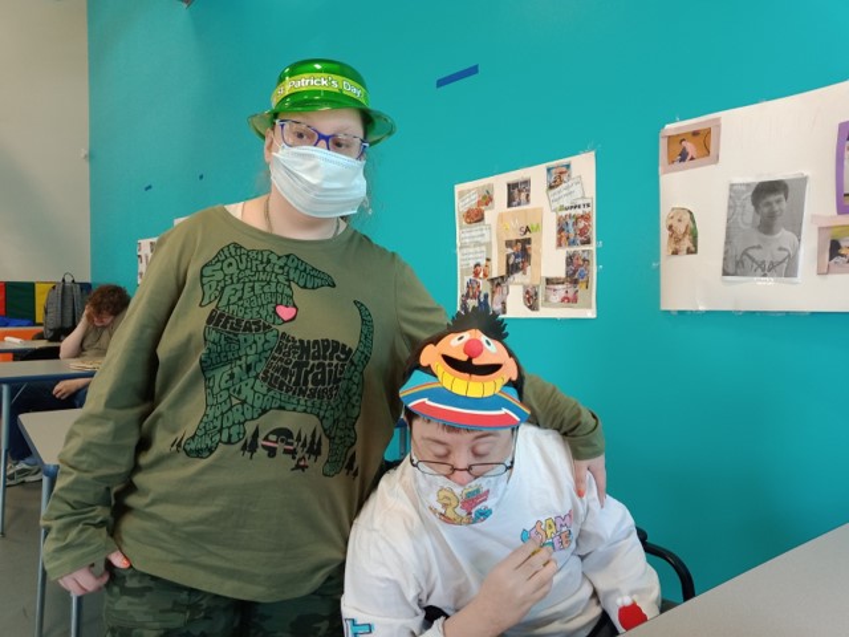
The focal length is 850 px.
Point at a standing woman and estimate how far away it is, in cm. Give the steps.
Location: (255, 394)
Endpoints: (155, 633), (362, 80)
Span in the image = √((362 − 155)² + (633 − 80)²) = 590 px
Real span ≈ 104.4 cm
Depth = focal length × real span / span in the image = 850 × 104.4 / 590 = 150.4 cm
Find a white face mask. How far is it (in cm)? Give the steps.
Location: (460, 496)
Endpoints: (418, 493), (500, 499)
Span in the image = √((500 − 418)² + (499 − 493)²) = 82 px
Real span ≈ 14.2 cm
Depth = focal length × real span / span in the image = 850 × 14.2 / 82 = 147.2 cm
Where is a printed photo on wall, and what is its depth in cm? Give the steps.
Location: (764, 228)
Endpoints: (751, 278), (778, 179)
Span in the image = √((778 − 751)² + (278 − 179)²) = 103 px
Real span ≈ 23.4 cm
Depth = focal length × real span / span in the image = 850 × 23.4 / 103 = 193.1 cm
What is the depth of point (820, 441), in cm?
189.7
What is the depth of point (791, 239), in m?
1.920
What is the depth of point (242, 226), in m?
1.553
